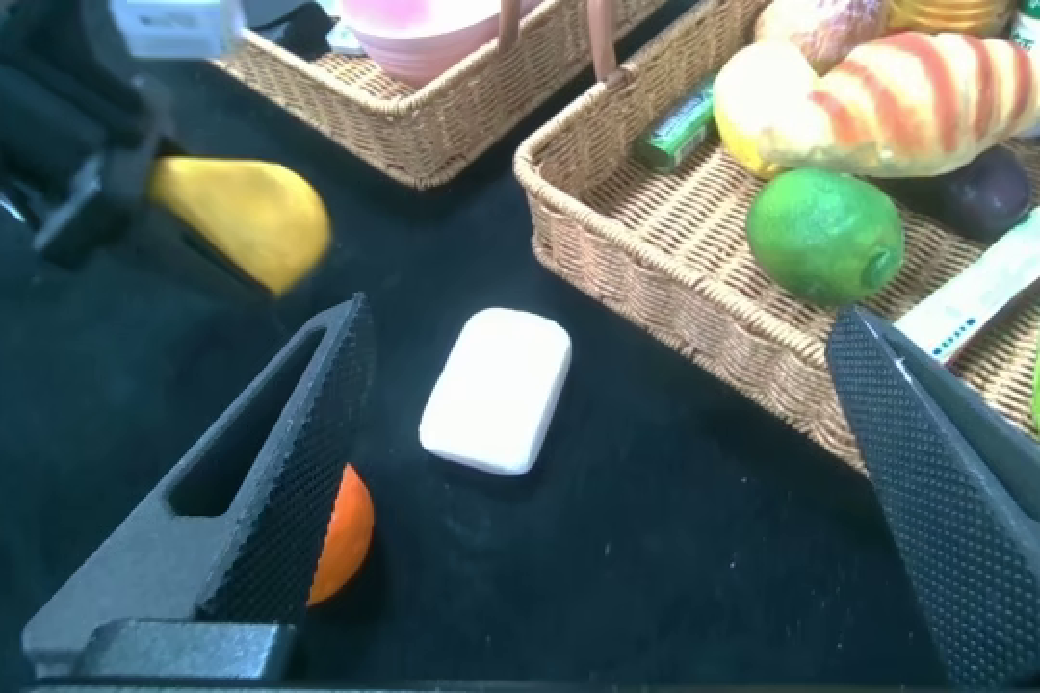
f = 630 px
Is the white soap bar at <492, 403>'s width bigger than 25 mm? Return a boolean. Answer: True
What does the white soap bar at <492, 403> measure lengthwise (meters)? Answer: 0.087 m.
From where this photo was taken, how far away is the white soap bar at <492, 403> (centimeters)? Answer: 31.5 cm.
